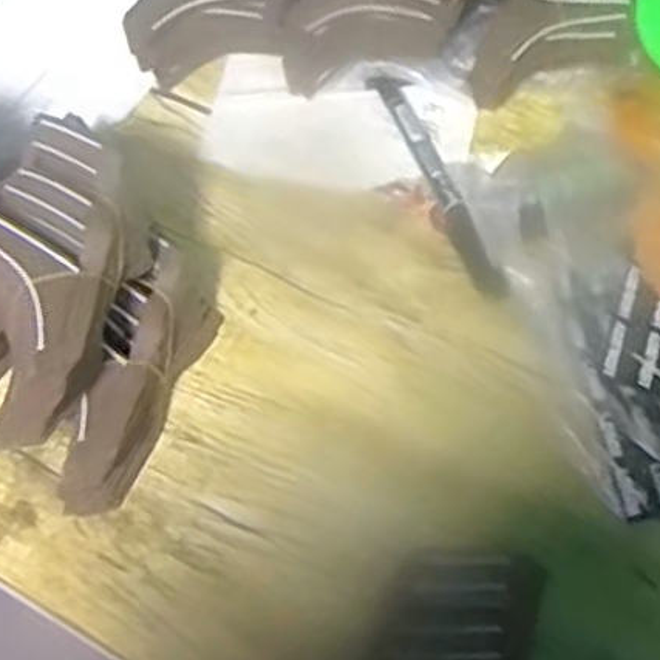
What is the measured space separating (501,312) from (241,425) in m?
0.12

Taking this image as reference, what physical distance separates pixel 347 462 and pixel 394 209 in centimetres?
12.2

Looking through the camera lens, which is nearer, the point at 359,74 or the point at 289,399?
the point at 289,399

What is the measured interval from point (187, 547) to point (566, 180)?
0.22 meters

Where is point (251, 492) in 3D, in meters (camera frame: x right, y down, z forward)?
(-0.032, 0.065, 0.437)

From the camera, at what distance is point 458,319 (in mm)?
462

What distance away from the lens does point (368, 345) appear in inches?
18.21

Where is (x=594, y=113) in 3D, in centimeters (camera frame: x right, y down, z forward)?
(12.7, -10.4, 50.1)

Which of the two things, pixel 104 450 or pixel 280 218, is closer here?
pixel 104 450

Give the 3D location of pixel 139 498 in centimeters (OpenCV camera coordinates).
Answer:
(-7.8, 6.8, 43.5)

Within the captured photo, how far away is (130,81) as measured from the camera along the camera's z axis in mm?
515

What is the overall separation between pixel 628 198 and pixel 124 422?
23.3 centimetres

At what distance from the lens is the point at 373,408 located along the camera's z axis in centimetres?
45.1

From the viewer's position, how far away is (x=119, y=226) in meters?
0.39

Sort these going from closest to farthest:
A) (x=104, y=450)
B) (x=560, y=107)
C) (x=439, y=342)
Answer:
1. (x=104, y=450)
2. (x=439, y=342)
3. (x=560, y=107)

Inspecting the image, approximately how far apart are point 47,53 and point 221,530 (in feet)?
0.84

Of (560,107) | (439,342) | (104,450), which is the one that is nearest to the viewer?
(104,450)

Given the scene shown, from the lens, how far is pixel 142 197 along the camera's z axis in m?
0.49

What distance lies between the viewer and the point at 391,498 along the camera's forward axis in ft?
1.42

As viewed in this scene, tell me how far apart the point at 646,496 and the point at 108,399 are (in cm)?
21.3

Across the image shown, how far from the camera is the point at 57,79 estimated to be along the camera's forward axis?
0.52m

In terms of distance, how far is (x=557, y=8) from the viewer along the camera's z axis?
18.52 inches
